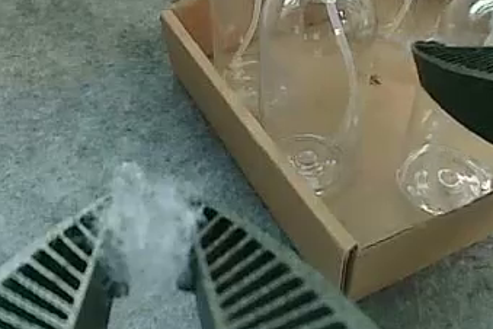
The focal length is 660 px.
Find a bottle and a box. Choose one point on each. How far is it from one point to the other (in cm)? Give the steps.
Bottle: at (317, 15), depth: about 21.9 cm
Box: at (357, 246), depth: about 21.9 cm
Gap across the image: about 7.8 cm
Depth gap = 21.9 - 21.9 = 0.0 cm
Straight-line distance = sqrt(gap across the image^2 + depth gap^2) = sqrt(7.8^2 + 0.0^2) = 7.8 cm
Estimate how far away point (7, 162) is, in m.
0.315
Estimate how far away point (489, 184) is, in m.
0.246
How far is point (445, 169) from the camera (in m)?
0.250
